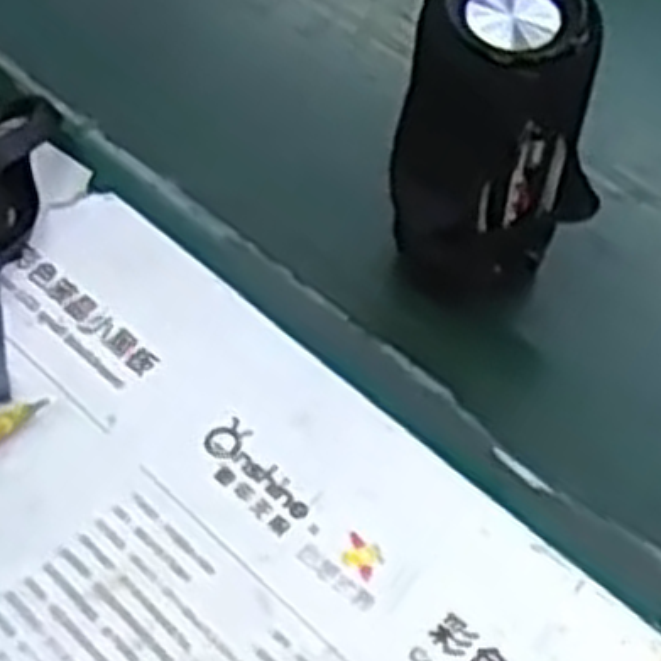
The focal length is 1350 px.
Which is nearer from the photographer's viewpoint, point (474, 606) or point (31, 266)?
point (474, 606)

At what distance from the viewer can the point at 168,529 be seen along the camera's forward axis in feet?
1.643

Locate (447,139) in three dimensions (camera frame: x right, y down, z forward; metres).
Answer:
(0.044, -0.072, 0.511)

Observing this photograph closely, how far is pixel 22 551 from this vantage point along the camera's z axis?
49.4 centimetres

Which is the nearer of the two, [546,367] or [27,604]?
[27,604]

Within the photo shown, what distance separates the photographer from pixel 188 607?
0.482 meters

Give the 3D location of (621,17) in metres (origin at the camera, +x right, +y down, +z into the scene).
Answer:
(0.213, -0.231, 1.009)

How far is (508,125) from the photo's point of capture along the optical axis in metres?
0.492

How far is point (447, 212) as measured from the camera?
521 mm

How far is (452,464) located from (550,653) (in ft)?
0.261

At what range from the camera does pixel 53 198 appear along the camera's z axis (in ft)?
1.969

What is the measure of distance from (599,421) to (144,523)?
193 millimetres

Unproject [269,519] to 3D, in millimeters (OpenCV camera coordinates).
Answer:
(-23, 70, 504)

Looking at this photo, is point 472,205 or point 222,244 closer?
point 472,205

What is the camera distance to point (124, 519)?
0.504 metres

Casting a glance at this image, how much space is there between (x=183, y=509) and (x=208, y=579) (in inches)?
1.22

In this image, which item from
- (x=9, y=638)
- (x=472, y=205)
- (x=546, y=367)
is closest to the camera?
(x=9, y=638)

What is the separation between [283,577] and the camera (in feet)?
1.604

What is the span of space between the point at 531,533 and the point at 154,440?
146 mm

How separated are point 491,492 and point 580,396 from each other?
79mm

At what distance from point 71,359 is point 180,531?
94 mm

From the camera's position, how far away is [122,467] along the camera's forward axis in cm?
51.5

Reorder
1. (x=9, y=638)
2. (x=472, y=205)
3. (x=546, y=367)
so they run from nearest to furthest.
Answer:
(x=9, y=638), (x=472, y=205), (x=546, y=367)
